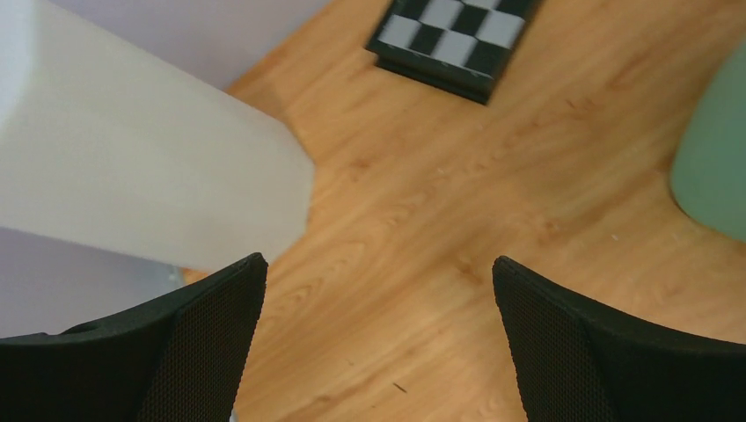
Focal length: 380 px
Euclidean distance to the checkerboard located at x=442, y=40 from fingertips	35.0 centimetres
